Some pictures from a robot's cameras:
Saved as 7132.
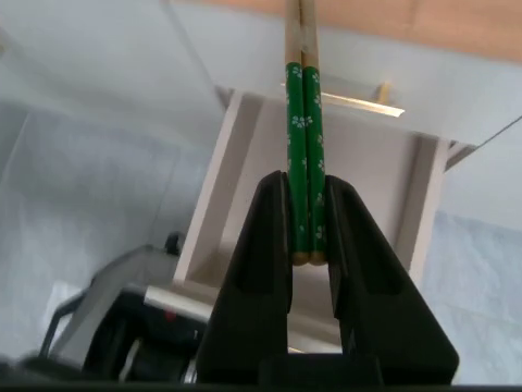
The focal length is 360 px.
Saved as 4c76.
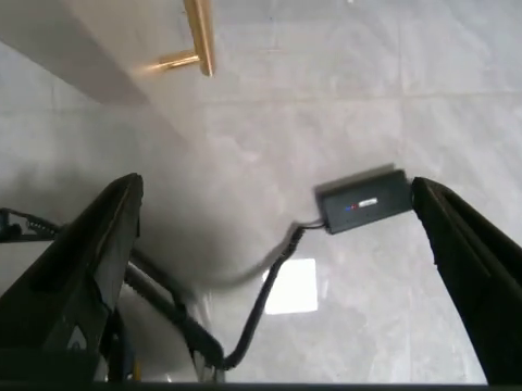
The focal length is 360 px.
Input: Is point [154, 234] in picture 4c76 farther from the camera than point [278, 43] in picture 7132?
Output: yes
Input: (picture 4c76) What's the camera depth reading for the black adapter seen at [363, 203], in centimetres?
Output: approx. 80.1 cm
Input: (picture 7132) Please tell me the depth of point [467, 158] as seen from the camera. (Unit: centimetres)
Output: approx. 47.6 cm
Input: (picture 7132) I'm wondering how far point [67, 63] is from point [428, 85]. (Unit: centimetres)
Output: approx. 54.4 cm
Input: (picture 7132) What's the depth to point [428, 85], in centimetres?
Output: approx. 33.9 cm
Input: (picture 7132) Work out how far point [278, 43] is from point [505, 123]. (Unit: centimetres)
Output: approx. 25.4 cm
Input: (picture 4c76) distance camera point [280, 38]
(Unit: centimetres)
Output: approx. 81.7 cm
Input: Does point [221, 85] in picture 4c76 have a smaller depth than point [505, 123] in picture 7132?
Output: no
